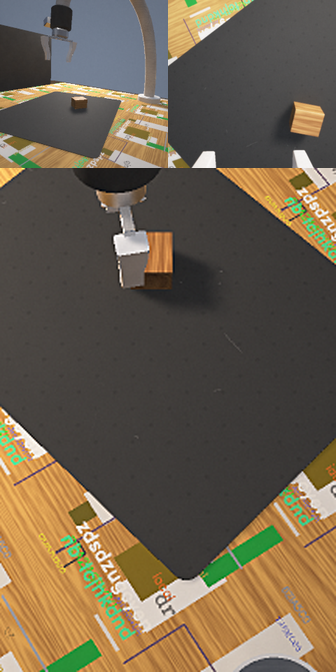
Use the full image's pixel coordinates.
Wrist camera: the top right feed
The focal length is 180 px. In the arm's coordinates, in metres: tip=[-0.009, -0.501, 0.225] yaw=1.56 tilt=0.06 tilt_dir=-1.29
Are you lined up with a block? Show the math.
Block: at (306, 119)
Spot straight below the gripper: (265, 94)
Error right in the image ≈ 0.062 m
Error up in the image ≈ -0.026 m
Image right, in the arm's axes = (cos(yaw), sin(yaw)) = (cos(1.56), sin(1.56)) = (0.011, 1.000)
Image up, in the arm's axes = (-sin(yaw), cos(yaw)) = (-1.000, 0.011)
Move = error right × image right + error up × image up = 0.062 × (0.011, 1.000) + (-0.026) × (-1.000, 0.011) = (0.027, 0.062) m
Goal = tip + move = (-0.009, -0.501) + (0.027, 0.062) = (0.018, -0.439) m
Distance to move = √(0.027² + 0.062²) = 0.068 m
Lined up (within 0.02 m)? 0.068 ≥ 0.02, so no
